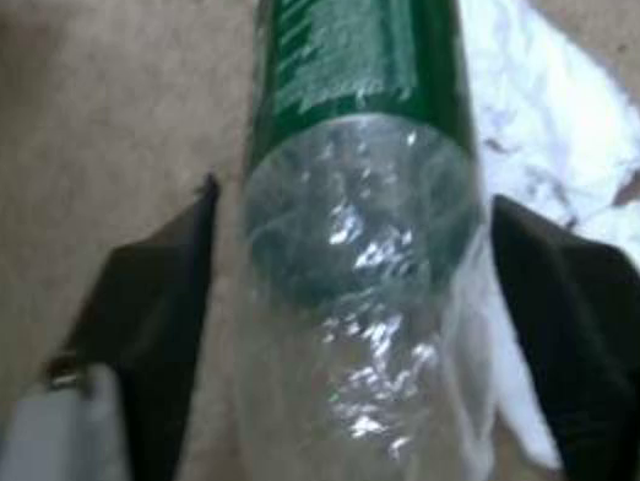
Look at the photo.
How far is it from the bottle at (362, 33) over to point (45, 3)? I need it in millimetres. 161
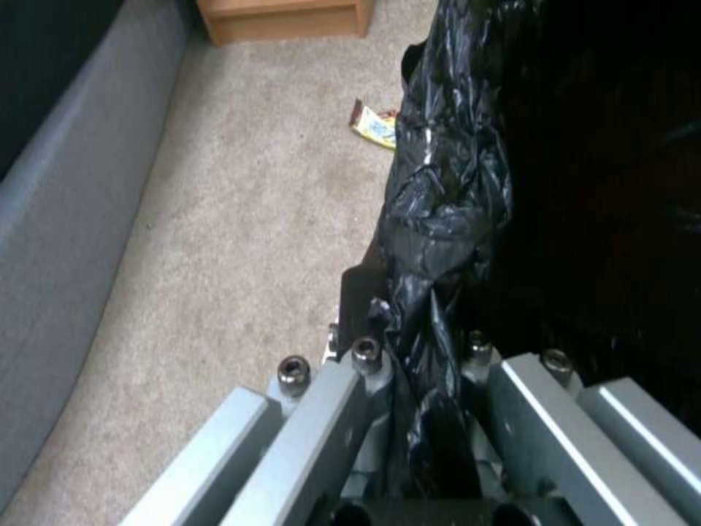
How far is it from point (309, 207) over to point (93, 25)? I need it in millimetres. 414
